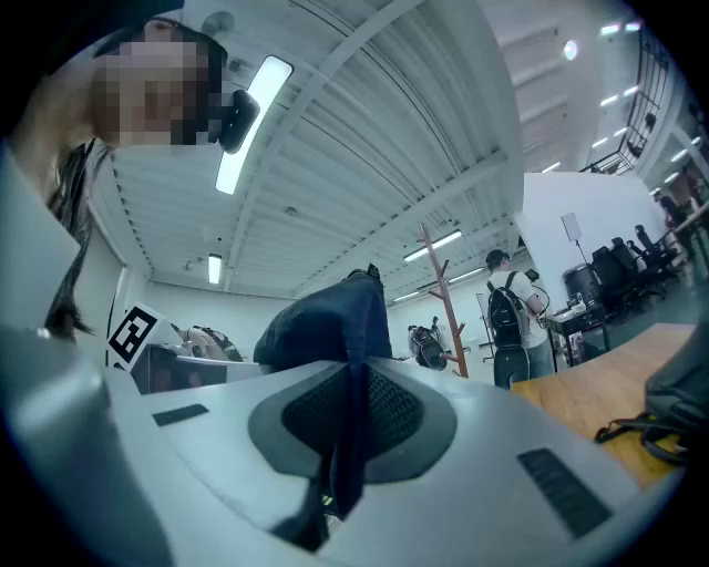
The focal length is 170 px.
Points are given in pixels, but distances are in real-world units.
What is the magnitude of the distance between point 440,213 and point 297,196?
2317 mm

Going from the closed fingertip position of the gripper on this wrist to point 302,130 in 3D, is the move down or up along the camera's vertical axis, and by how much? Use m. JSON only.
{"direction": "up", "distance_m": 1.467}

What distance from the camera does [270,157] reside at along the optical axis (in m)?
1.29

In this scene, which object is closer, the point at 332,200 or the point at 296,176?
the point at 296,176

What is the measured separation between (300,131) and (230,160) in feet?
2.26

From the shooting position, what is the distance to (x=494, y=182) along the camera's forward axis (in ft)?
6.37

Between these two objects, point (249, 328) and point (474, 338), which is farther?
point (474, 338)

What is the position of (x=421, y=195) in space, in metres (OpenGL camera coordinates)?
(0.958, 1.242, -2.208)

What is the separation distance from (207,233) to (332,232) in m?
2.11

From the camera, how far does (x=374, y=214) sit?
2.51 m

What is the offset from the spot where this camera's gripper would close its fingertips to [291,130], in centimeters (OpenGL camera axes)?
(-59.2, 145.5, -108.6)

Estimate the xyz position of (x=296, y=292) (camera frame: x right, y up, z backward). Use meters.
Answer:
(-1.846, -0.396, -4.994)

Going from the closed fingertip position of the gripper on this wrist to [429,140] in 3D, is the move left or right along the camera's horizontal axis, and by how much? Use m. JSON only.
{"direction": "right", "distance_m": 0.801}

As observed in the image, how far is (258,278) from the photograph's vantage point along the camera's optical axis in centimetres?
399.1

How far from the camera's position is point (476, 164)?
5.436ft

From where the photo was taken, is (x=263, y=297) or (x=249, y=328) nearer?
(x=249, y=328)

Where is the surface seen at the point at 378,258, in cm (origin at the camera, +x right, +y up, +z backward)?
(53.3, 51.8, -396.5)

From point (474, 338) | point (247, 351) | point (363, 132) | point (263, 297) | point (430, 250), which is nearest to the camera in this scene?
point (430, 250)

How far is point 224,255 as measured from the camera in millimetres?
2752

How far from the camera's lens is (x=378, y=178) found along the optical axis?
1.89m

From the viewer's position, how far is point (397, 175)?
6.089 ft

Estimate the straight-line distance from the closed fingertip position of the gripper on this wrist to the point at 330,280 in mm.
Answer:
4638

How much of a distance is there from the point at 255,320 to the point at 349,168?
4.50m

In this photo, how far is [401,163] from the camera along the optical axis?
1.70 metres

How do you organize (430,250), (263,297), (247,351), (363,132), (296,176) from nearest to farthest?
1. (430,250)
2. (363,132)
3. (296,176)
4. (247,351)
5. (263,297)

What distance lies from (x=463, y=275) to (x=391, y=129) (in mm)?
5515

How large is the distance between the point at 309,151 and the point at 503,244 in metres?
5.50
